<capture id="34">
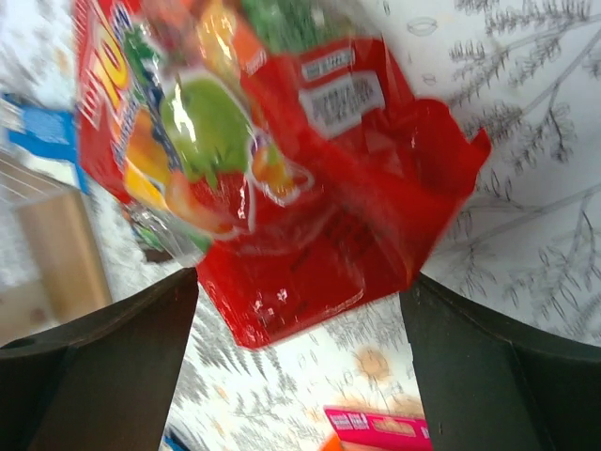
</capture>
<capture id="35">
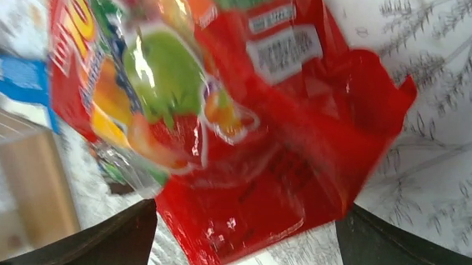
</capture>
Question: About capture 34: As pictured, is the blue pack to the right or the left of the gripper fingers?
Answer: Left.

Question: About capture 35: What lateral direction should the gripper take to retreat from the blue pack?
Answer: Right.

